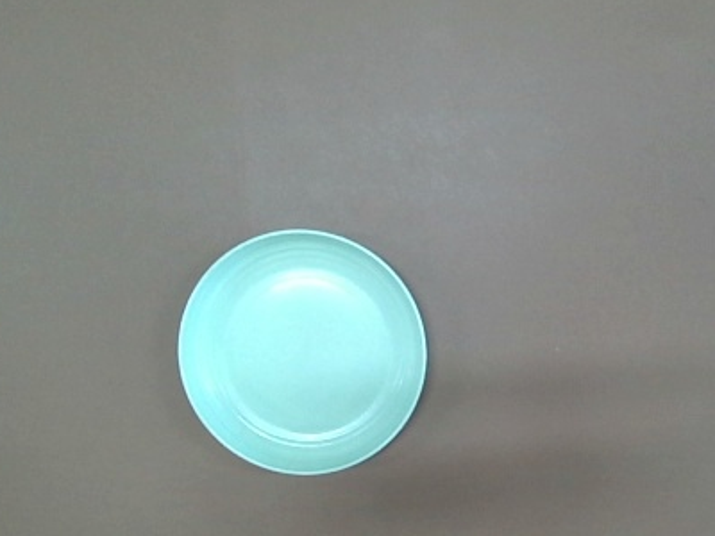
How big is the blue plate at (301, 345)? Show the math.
Physical span ≈ 19.8 cm
Opposite edges: (179, 352), (426, 352)
Apparent span = 426 - 179 = 247 px
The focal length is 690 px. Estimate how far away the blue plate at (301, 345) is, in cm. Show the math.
Depth = focal length · physical span / apparent span = 690 · 19.8 / 247 = 55.3 cm
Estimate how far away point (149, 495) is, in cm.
59.7
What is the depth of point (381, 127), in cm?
55.3
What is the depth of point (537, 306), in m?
0.57
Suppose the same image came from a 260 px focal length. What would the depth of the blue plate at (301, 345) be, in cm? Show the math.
Depth = focal length · physical span / apparent span = 260 · 19.8 / 247 = 20.8 cm
